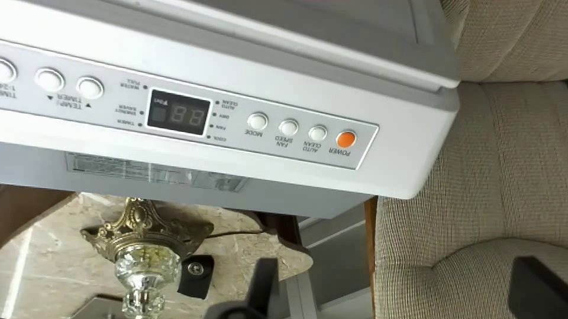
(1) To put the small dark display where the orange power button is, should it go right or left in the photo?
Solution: right
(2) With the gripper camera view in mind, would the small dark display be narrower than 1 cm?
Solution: no
